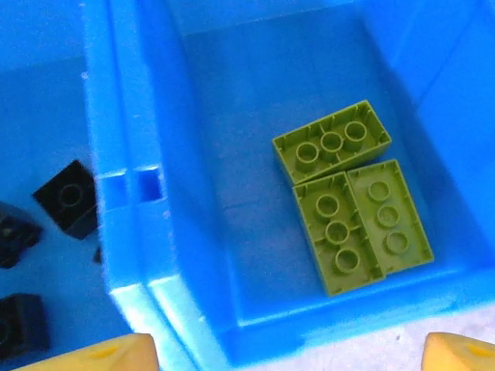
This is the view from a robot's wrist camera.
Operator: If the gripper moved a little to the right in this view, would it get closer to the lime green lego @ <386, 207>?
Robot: yes
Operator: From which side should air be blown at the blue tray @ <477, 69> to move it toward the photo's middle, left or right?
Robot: right
